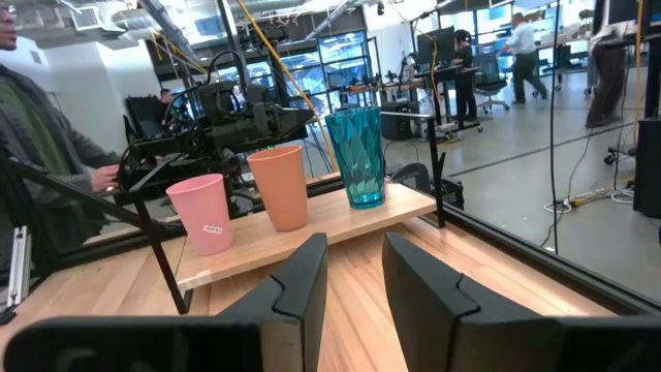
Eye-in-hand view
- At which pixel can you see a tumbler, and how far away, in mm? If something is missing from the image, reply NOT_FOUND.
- (357, 155), 531 millimetres
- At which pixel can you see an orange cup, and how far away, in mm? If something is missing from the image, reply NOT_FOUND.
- (279, 185), 498 millimetres
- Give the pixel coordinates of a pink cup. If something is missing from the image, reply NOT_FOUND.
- (199, 211)
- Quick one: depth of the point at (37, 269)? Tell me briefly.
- Close to 647 millimetres.
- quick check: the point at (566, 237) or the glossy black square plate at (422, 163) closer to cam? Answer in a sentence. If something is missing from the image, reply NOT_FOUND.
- NOT_FOUND
